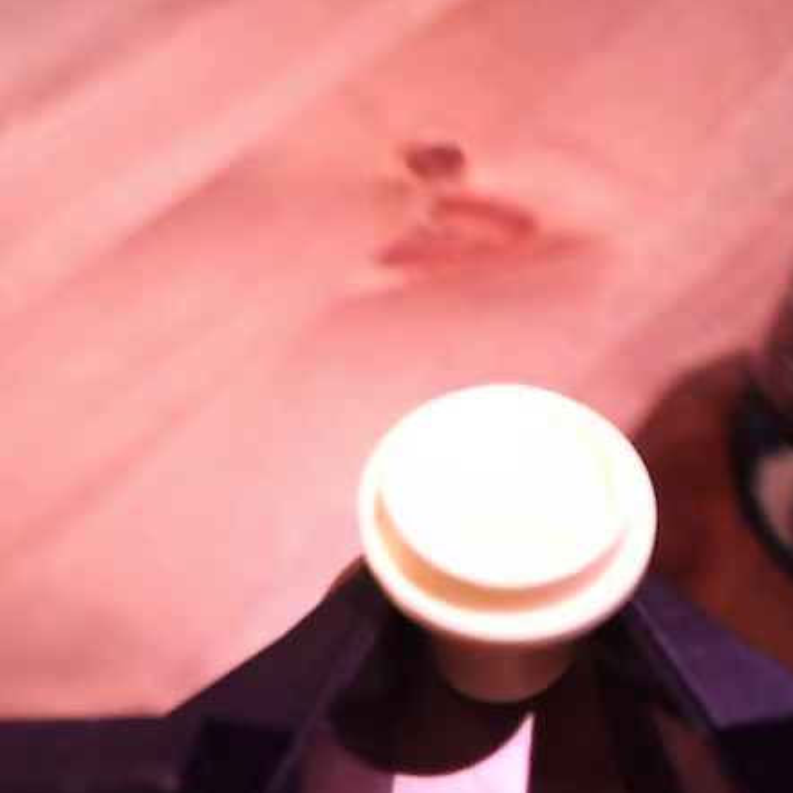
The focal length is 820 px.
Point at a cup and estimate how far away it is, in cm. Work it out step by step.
Position in the image: (510, 510)
Opposite edges: (427, 403), (586, 631)
Size in the image = √((586 − 427)² + (631 − 403)²) = 278 px
Real size ≈ 3.2 cm
Distance = focal length × real size ÷ size in the image = 820 × 3.2 ÷ 278 = 9.4 cm
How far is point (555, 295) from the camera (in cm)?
17.1
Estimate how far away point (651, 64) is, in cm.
22.1
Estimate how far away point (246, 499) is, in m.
0.137
